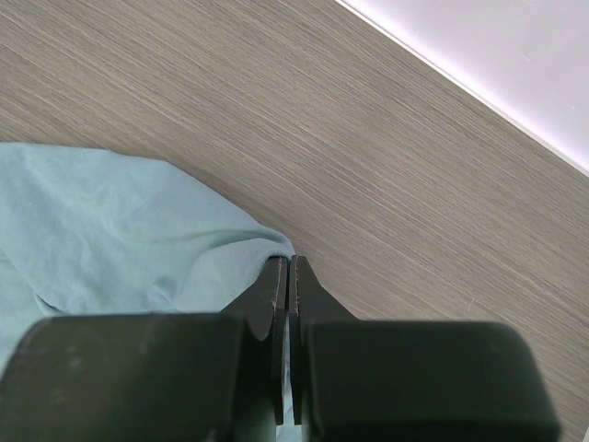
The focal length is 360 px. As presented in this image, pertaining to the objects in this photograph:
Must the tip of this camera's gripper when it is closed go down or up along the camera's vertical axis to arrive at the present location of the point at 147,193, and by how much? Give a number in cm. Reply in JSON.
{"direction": "up", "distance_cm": 4.2}

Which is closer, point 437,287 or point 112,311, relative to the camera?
point 112,311

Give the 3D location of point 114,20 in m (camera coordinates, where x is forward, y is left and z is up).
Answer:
(0.347, 0.176, 0.194)

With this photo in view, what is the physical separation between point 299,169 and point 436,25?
20.9 centimetres

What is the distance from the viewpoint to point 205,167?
1.128ft

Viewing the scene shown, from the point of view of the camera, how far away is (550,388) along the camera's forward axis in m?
0.375

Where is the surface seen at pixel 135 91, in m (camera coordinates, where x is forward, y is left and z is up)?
(0.341, 0.153, 0.123)

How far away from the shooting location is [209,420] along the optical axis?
0.031 meters

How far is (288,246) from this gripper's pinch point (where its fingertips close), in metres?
0.183

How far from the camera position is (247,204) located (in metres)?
0.346

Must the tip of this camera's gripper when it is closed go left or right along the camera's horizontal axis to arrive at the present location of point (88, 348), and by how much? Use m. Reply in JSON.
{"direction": "left", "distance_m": 0.016}

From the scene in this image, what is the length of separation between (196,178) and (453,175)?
26.7 cm

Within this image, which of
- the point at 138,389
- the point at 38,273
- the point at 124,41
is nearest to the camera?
the point at 138,389

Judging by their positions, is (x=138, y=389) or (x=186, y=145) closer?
(x=138, y=389)

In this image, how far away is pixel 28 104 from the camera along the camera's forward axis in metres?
0.324

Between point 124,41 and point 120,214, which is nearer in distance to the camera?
point 120,214

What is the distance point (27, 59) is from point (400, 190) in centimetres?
37.8

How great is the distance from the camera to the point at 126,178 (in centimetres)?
31.8

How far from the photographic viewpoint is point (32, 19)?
0.334 meters

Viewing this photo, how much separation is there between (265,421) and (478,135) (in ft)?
1.339

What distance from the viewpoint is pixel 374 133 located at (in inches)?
14.82

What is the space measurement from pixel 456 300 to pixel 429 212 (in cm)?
9.5

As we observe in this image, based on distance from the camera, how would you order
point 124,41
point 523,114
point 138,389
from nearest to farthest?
point 138,389 < point 124,41 < point 523,114

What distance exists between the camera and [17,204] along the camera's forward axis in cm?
31.1

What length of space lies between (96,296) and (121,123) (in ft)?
0.520

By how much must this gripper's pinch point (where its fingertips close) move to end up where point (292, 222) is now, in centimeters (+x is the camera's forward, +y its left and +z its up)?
(20.2, 0.1, 1.6)

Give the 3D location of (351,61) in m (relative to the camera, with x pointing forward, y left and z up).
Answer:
(0.382, -0.059, 0.170)
